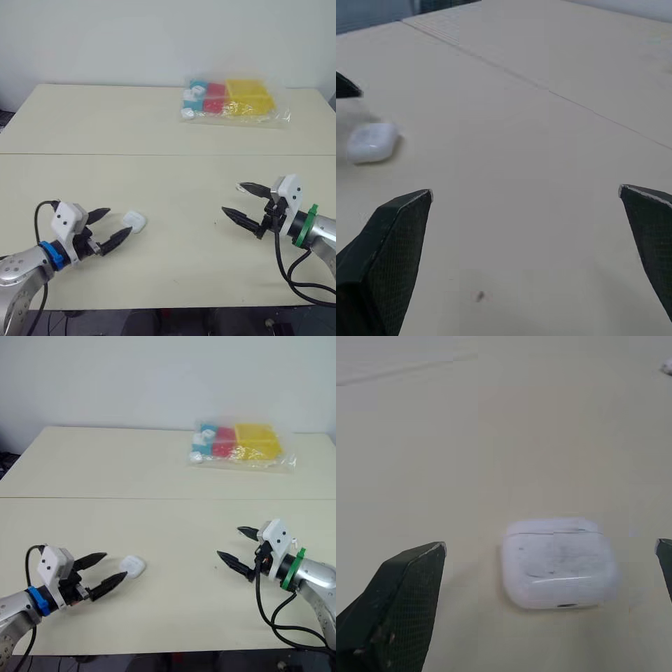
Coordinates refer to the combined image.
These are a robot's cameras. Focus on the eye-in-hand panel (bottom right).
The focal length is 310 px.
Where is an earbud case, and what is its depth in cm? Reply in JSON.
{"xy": [558, 563], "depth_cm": 13.2}
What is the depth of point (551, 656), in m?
0.113
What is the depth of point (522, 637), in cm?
11.8
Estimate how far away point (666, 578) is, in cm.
9.5
